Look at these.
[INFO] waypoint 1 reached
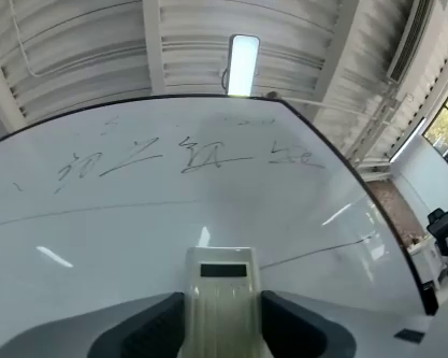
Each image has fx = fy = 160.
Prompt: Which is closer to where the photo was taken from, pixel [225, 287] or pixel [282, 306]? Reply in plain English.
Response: Of pixel [225, 287] and pixel [282, 306], the shallower in depth is pixel [282, 306].

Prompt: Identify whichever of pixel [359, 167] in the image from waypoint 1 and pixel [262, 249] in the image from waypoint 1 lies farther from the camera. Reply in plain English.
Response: Between pixel [262, 249] in the image from waypoint 1 and pixel [359, 167] in the image from waypoint 1, the one that lies farther from the camera is pixel [359, 167] in the image from waypoint 1.

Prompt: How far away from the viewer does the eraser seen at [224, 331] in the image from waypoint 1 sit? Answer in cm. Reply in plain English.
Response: From the look of it, the eraser seen at [224, 331] in the image from waypoint 1 is 8.0 centimetres from the camera.

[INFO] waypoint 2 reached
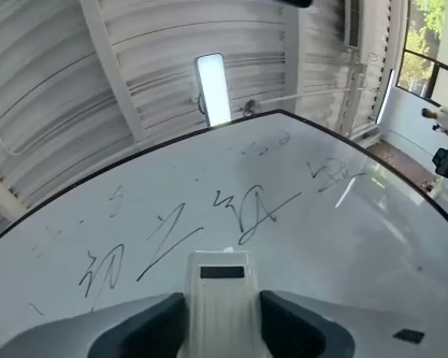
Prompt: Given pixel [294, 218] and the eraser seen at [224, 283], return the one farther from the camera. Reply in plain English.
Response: For pixel [294, 218] versus the eraser seen at [224, 283], the deeper object is pixel [294, 218].

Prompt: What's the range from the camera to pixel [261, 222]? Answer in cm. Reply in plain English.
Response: Measured from the camera, pixel [261, 222] is 18.3 centimetres away.

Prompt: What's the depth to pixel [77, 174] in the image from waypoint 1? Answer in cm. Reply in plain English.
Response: The distance from the camera to pixel [77, 174] in the image from waypoint 1 is 19.2 centimetres.

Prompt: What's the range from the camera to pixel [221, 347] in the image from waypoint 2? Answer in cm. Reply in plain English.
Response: Looking through the camera, pixel [221, 347] in the image from waypoint 2 is about 7.3 centimetres away.

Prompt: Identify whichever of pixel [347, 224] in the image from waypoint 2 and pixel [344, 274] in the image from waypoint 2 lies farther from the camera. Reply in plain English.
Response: Measured from the camera, the farther of pixel [347, 224] in the image from waypoint 2 and pixel [344, 274] in the image from waypoint 2 is pixel [347, 224] in the image from waypoint 2.

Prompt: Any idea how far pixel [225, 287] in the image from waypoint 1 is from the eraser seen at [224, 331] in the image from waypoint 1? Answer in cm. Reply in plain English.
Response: The real-world distance between pixel [225, 287] in the image from waypoint 1 and the eraser seen at [224, 331] in the image from waypoint 1 is approximately 3.2 centimetres.

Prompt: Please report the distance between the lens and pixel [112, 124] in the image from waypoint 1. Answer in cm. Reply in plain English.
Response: From the lens, pixel [112, 124] in the image from waypoint 1 is about 29.5 centimetres away.

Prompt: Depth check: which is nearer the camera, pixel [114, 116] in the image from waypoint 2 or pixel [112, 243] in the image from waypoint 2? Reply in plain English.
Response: The nearer to the camera, of pixel [114, 116] in the image from waypoint 2 and pixel [112, 243] in the image from waypoint 2, is pixel [112, 243] in the image from waypoint 2.

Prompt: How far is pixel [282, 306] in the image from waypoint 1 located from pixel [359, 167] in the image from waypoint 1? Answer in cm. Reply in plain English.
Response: From pixel [282, 306] in the image from waypoint 1 to pixel [359, 167] in the image from waypoint 1 it is 382.5 centimetres.

